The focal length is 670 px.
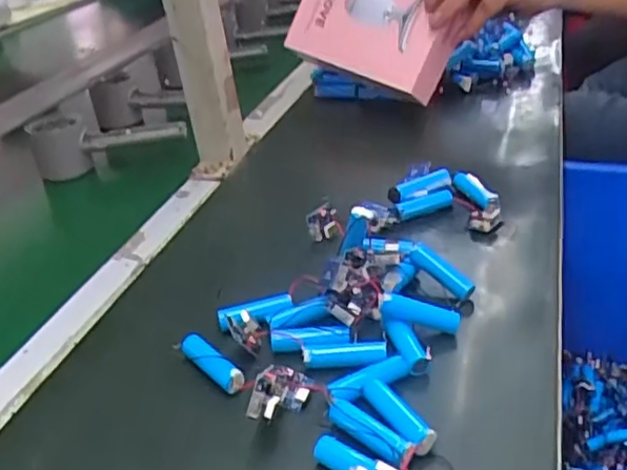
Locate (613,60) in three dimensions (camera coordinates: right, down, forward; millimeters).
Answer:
(496, -288, 1114)

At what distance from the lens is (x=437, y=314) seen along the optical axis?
1.383 feet

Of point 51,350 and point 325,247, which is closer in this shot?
point 51,350

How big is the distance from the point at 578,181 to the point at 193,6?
501 millimetres

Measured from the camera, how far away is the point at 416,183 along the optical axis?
550 mm

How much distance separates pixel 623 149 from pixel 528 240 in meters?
0.495

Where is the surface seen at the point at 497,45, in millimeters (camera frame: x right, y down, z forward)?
(222, -229, 817)

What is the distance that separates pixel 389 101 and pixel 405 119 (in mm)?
47

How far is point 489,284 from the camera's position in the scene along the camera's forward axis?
465 millimetres

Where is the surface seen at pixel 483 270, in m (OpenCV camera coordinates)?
(0.121, 0.026, 0.482)

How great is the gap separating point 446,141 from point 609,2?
229 millimetres

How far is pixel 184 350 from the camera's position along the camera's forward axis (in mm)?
422

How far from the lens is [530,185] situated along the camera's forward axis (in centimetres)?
81.7

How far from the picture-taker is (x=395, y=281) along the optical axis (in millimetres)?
438

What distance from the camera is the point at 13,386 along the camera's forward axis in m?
0.421

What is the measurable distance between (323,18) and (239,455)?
0.516 metres

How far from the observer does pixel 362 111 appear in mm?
790

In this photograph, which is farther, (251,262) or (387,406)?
(251,262)

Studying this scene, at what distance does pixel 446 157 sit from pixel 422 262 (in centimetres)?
43.3

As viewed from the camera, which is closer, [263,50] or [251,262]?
[251,262]

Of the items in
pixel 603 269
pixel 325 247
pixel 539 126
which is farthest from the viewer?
pixel 603 269

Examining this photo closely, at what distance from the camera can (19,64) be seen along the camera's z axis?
2.042 metres

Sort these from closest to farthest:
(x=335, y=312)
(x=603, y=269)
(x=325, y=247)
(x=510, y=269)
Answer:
(x=335, y=312) < (x=510, y=269) < (x=325, y=247) < (x=603, y=269)
